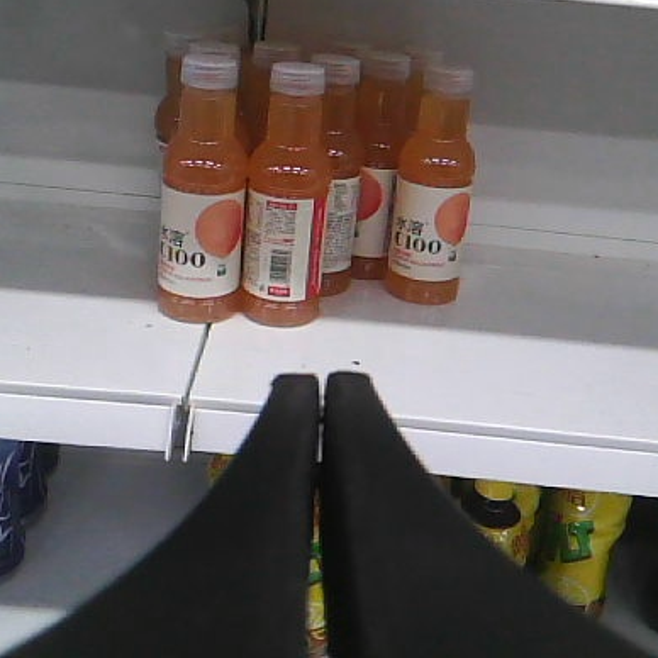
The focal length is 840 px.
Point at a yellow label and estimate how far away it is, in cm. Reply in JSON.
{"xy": [585, 521], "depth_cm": 73.3}
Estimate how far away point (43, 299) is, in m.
0.658
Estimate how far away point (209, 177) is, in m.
0.606
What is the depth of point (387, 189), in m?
0.721
